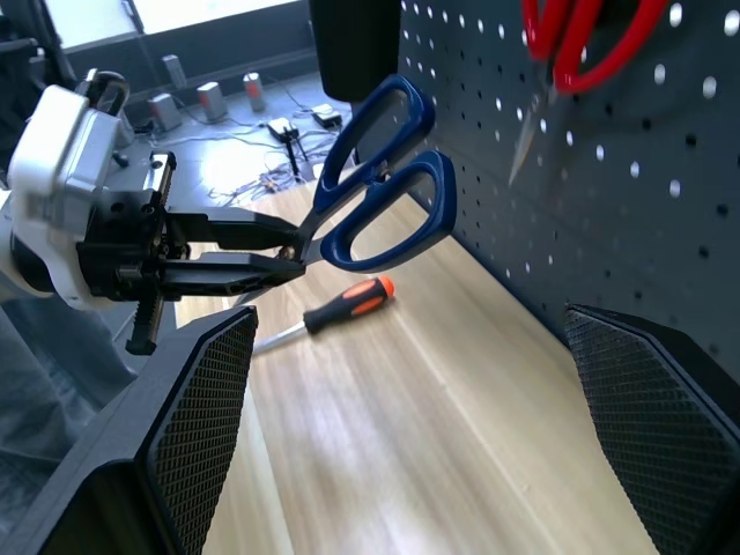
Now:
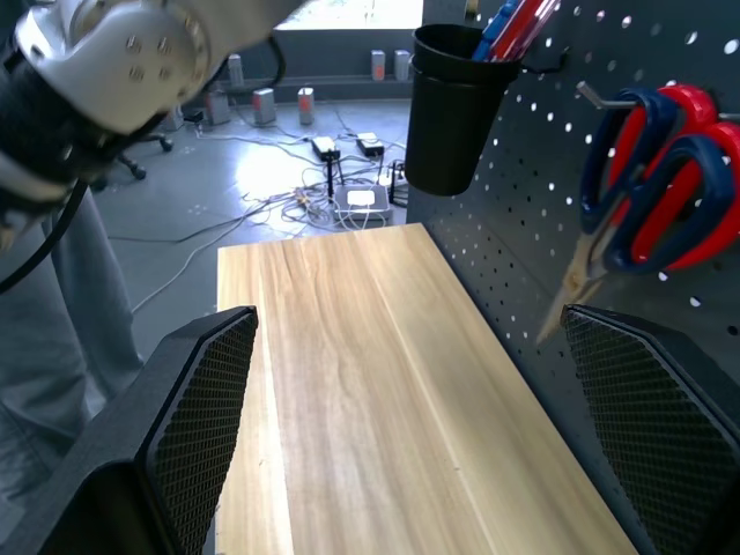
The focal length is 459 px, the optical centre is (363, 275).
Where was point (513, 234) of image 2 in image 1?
[458, 133]
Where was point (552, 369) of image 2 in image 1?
[526, 264]
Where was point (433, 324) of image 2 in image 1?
hidden
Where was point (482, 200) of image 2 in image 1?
hidden
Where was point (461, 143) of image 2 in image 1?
[373, 35]
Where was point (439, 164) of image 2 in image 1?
[356, 66]
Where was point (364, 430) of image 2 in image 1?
[341, 368]
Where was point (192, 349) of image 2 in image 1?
on the gripper
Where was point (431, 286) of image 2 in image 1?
[393, 217]
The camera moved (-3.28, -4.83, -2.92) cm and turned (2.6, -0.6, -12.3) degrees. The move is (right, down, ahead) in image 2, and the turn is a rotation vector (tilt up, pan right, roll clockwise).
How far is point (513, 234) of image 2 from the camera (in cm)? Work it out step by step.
Same point in image 1: (458, 133)
Lens distortion: small
With the camera's turn undone = (458, 133) rotated by (-2.6, 0.6, 12.3) degrees = (487, 179)
Disparity in y = 179 - 234 = -55 px
Pixels from centre = 179 - 275 = -96 px
Depth = (focal length * move down - pixels from centre * move ahead) / disparity = (459 * (-4.83) - (-96) * (-2.92)) / (-55) = (-2216.97 - 280.32) / (-55) = -2497.29 / (-55) = 45.4 cm
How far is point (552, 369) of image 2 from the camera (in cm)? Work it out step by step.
Same point in image 1: (526, 264)
Lens distortion: small
With the camera's turn undone = (526, 264) rotated by (-2.6, 0.6, 12.3) degrees = (528, 320)
Disparity in y = 320 - 369 = -49 px
Pixels from centre = 320 - 275 = 45 px
Depth = (focal length * move down - pixels from centre * move ahead) / disparity = (459 * (-4.83) - 45 * (-2.92)) / (-49) = (-2216.97 - (-131.4)) / (-49) = -2085.57 / (-49) = 42.6 cm
